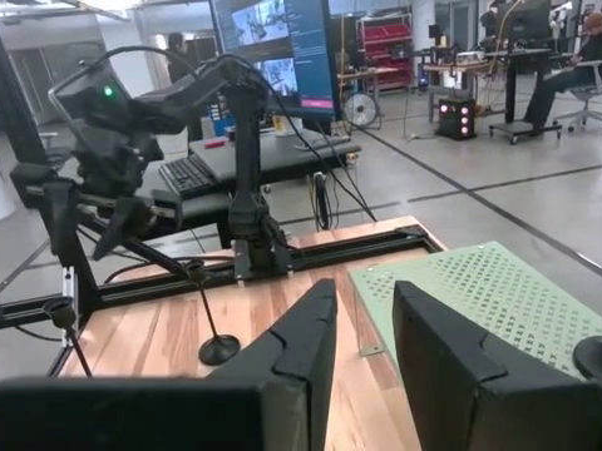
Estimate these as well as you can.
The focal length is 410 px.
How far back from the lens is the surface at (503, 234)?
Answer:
Roughly 103.6 in from the viewpoint.
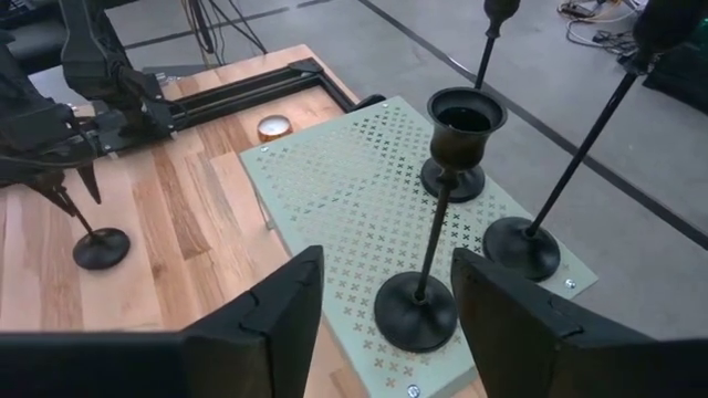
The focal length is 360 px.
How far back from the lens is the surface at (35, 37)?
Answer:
Roughly 29.5 in from the viewpoint.
